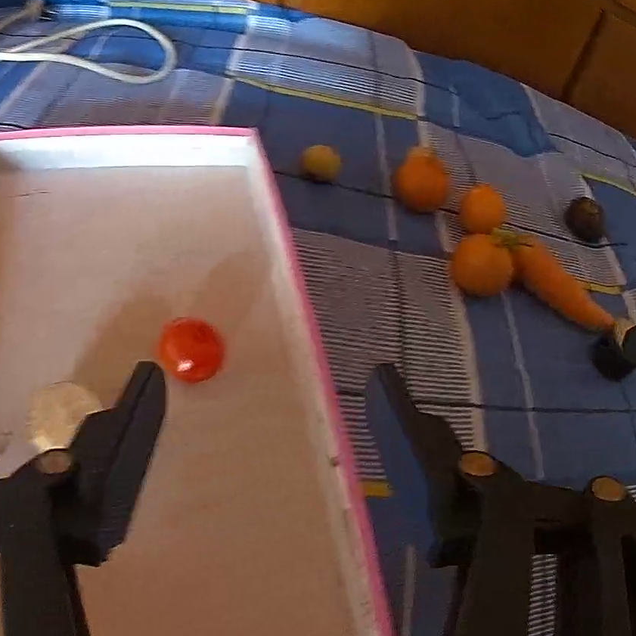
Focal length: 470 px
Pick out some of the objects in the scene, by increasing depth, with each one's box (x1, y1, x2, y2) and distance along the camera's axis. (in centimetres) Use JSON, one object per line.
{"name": "beige round object", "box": [591, 476, 626, 502], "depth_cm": 5.9}
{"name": "beige round object", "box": [460, 451, 498, 477], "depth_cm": 7.3}
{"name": "beige round object", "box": [28, 381, 103, 452], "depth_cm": 16.0}
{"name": "red tomato", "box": [157, 318, 225, 383], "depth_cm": 19.2}
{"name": "orange fruit", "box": [450, 234, 515, 297], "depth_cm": 25.8}
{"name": "orange carrot", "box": [510, 236, 614, 331], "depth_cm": 26.9}
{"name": "orange fruit", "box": [459, 183, 507, 234], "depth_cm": 29.6}
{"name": "orange fruit", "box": [393, 147, 449, 213], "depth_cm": 30.0}
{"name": "small yellow-brown ball", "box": [301, 144, 341, 183], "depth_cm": 31.0}
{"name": "dark round fruit", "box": [564, 197, 606, 244], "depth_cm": 32.5}

